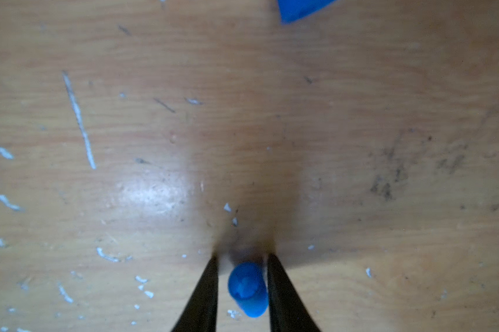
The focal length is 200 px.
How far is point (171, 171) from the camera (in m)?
0.074
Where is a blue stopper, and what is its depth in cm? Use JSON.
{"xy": [246, 282], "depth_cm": 8.0}
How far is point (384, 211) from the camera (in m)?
0.081
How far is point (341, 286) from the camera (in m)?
0.098
